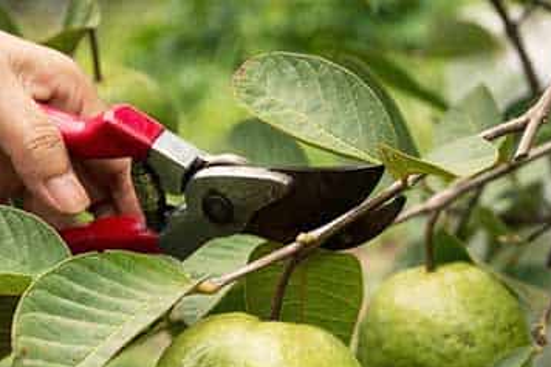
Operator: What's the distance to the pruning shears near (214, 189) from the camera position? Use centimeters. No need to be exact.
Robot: 78 centimetres.
